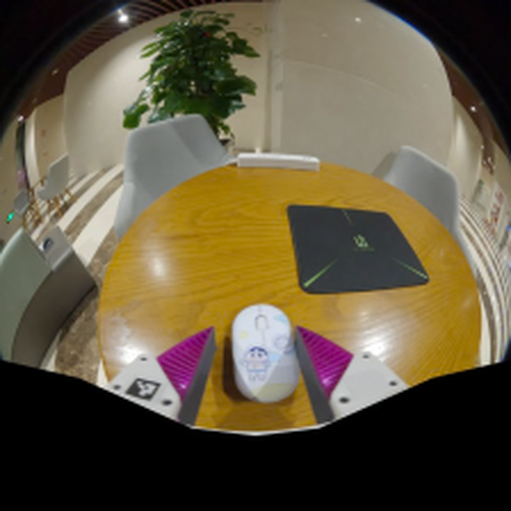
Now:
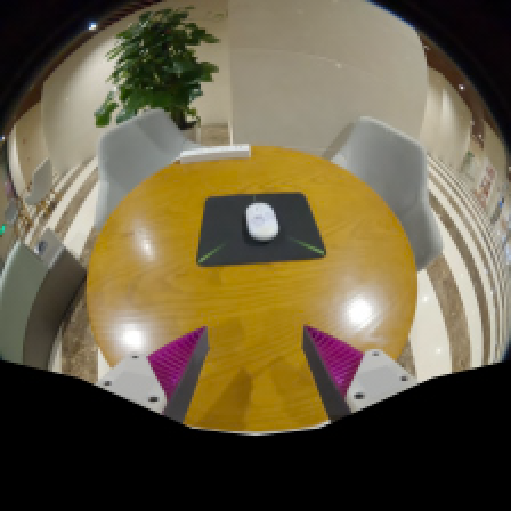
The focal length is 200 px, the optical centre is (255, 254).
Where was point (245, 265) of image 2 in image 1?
[363, 292]
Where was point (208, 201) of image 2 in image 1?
[291, 210]
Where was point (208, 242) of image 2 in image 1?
[310, 260]
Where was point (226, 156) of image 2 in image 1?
[293, 165]
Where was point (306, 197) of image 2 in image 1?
[393, 218]
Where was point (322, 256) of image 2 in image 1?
[427, 281]
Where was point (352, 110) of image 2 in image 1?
[393, 138]
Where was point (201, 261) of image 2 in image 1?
[307, 285]
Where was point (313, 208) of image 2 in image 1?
[402, 231]
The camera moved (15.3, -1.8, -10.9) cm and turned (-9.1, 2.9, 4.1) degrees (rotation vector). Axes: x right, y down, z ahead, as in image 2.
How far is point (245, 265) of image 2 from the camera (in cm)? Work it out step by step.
In image 1: (363, 292)
Lens distortion: too large to triangulate
Depth by eye ≈ 36.0 cm
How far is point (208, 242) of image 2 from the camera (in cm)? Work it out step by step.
In image 1: (310, 260)
Lens distortion: small
Corrected for the turn = (310, 260) rotated by (9.1, -2.9, -4.1) degrees = (299, 225)
Disparity in x = 299 − 208 = 91 px
Pixels from centre = 299 − 255 = 44 px
Depth = (focal length × move right − pixels from centre × move ahead) ÷ disparity = (200 × 15.3 − 44 × (-10.9)) ÷ 91 = (3060 − (-479.6)) ÷ 91 = 3539.6 ÷ 91 = 38.9 cm
